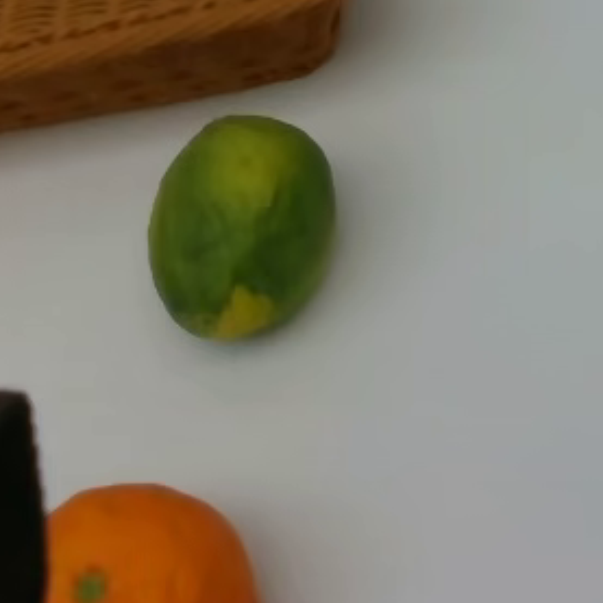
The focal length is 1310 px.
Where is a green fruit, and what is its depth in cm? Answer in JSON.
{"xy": [244, 225], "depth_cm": 43.6}
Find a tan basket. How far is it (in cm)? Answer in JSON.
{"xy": [55, 77], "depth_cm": 52.1}
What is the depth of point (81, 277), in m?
0.502
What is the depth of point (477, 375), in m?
0.445
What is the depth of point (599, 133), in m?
0.511
